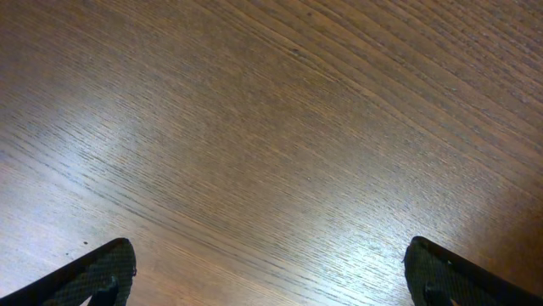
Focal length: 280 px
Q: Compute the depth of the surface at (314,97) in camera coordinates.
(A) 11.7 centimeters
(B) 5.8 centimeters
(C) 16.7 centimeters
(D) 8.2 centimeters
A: (C) 16.7 centimeters
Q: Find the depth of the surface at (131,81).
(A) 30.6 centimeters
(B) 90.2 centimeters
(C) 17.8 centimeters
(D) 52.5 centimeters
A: (C) 17.8 centimeters
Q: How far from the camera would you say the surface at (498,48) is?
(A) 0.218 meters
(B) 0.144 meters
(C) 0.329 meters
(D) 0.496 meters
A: (B) 0.144 meters
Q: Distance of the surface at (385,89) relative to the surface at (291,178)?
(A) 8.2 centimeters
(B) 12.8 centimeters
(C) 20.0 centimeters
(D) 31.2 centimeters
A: (A) 8.2 centimeters
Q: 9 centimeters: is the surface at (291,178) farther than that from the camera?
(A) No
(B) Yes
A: (B) Yes
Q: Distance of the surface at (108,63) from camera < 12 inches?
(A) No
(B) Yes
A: (B) Yes
